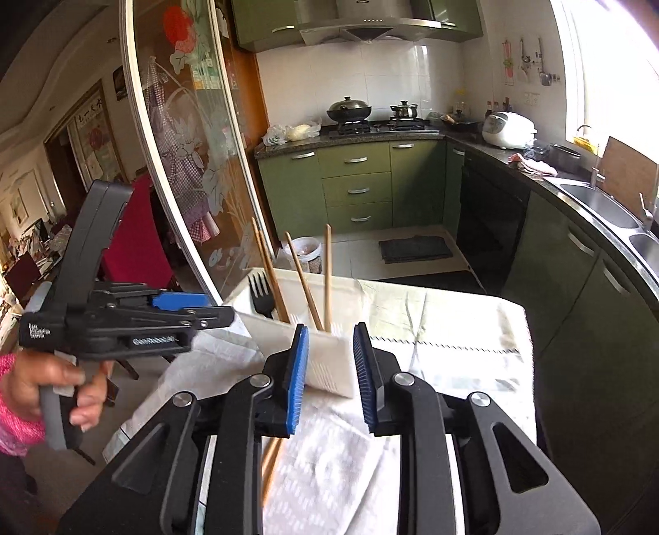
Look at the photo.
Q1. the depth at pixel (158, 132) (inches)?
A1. It's 25 inches away.

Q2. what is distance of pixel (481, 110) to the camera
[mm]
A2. It's 1391 millimetres away.

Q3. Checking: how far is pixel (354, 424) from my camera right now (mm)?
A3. Approximately 283 millimetres.

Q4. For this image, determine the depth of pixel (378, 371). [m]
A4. Its depth is about 0.08 metres.

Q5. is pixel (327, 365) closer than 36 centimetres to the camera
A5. Yes.

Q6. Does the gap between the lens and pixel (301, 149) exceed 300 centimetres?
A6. No.

